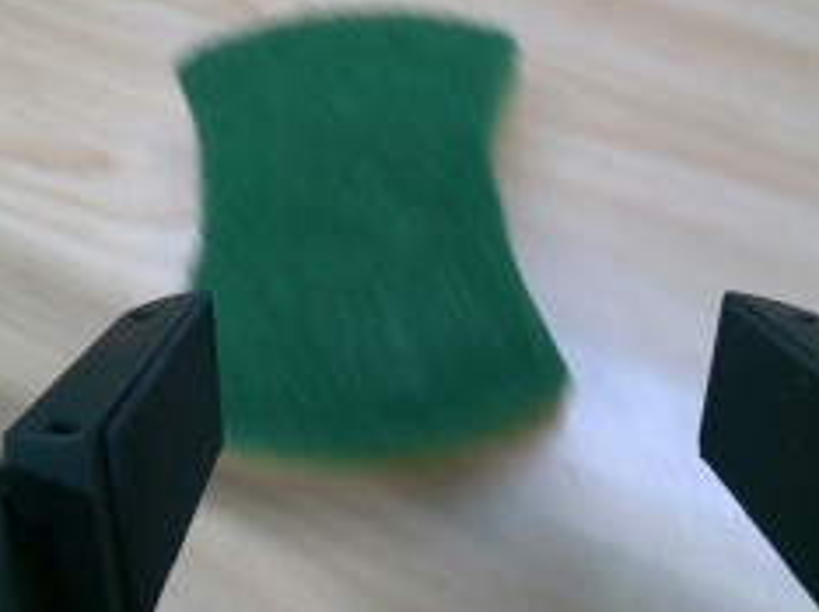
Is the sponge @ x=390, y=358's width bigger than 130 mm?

No

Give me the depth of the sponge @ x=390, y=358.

13.5 cm

